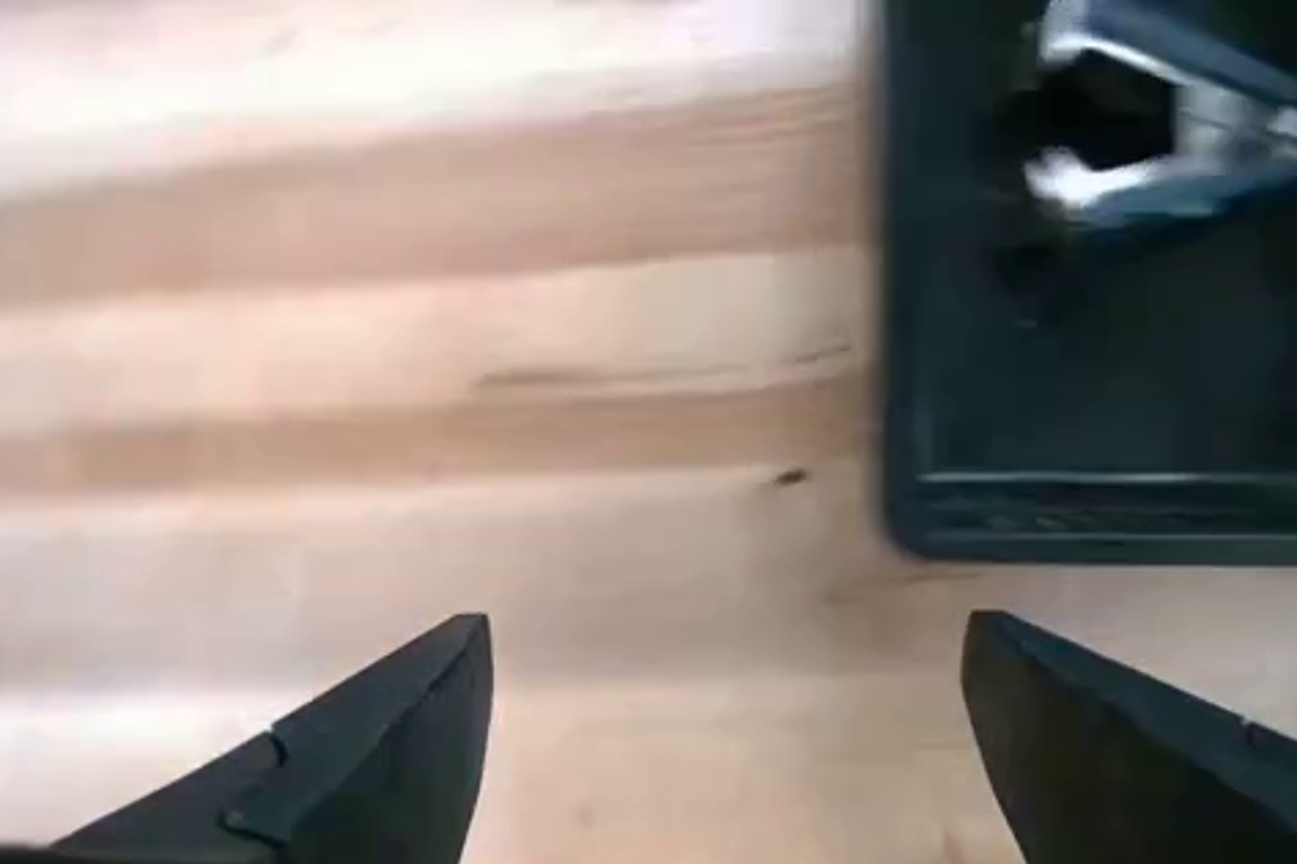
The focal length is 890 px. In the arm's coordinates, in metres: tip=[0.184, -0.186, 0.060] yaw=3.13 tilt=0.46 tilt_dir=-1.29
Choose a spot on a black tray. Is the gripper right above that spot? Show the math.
Black tray: pixel (1136, 327)
Spot straight below the gripper: (755, 614)
Offset right in the image ≈ 0.078 m
Offset up in the image ≈ 0.059 m
Image right, in the arm's axes = (cos(yaw), sin(yaw)) = (cos(3.13), sin(3.13)) = (-1.000, 0.012)
Image up, in the arm's axes = (-sin(yaw), cos(yaw)) = (-0.012, -1.000)
Move = offset right × image right + offset up × image up = 0.078 × (-1.000, 0.012) + 0.059 × (-0.012, -1.000) = (-0.079, -0.058) m
New position = tip + move = (0.184, -0.186) + (-0.079, -0.058) = (0.105, -0.244) m
Distance to move = √((-0.079)² + (-0.058)²) = 0.098 m
Lined up (within 0.02 m)? 0.098 ≥ 0.02, so no
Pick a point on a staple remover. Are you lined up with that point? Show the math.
Staple remover: pixel (1213, 116)
Spot straight below the gripper: (755, 614)
Offset right in the image ≈ 0.092 m
Offset up in the image ≈ 0.100 m
Image right, in the arm's axes = (cos(yaw), sin(yaw)) = (cos(3.13), sin(3.13)) = (-1.000, 0.012)
Image up, in the arm's axes = (-sin(yaw), cos(yaw)) = (-0.012, -1.000)
Move = offset right × image right + offset up × image up = 0.092 × (-1.000, 0.012) + 0.100 × (-0.012, -1.000) = (-0.093, -0.099) m
New position = tip + move = (0.184, -0.186) + (-0.093, -0.099) = (0.091, -0.285) m
Distance to move = √((-0.093)² + (-0.099)²) = 0.136 m
Lined up (within 0.02 m)? 0.136 ≥ 0.02, so no
